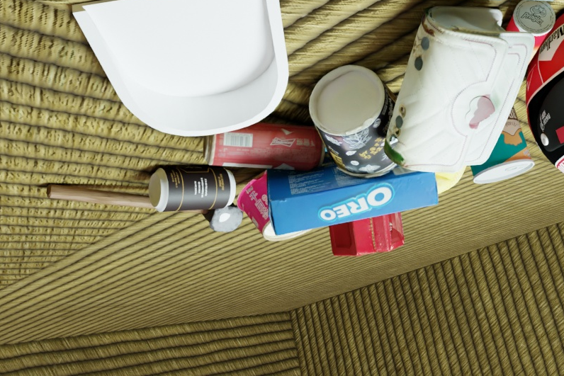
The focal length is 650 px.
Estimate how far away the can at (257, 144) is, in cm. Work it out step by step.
Edges: (205, 143), (323, 149)
True size across the line of sight ~ 17.2 cm
Size in pixels = sqrt((323 - 205)**2 + (149 - 143)**2) = 118 px
Distance from the camera = focal length * true size / size in pixels = 650 * 17.2 / 118 = 94.7 cm
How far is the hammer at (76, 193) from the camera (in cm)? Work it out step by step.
Edges: (47, 196), (241, 220)
True size across the line of sight ~ 33.4 cm
Size in pixels = sqrt((241 - 47)**2 + (220 - 196)**2) = 195 px
Distance from the camera = focal length * true size / size in pixels = 650 * 33.4 / 195 = 111.3 cm
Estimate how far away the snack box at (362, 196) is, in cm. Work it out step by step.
Edges: (268, 202), (435, 179)
True size across the line of sight ~ 25.6 cm
Size in pixels = sqrt((435 - 268)**2 + (202 - 179)**2) = 169 px
Distance from the camera = focal length * true size / size in pixels = 650 * 25.6 / 169 = 98.5 cm
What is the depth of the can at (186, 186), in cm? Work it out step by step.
Edges: (148, 189), (236, 185)
True size across the line of sight ~ 14.7 cm
Size in pixels = sqrt((236 - 148)**2 + (189 - 185)**2) = 88 px
Distance from the camera = focal length * true size / size in pixels = 650 * 14.7 / 88 = 108.6 cm
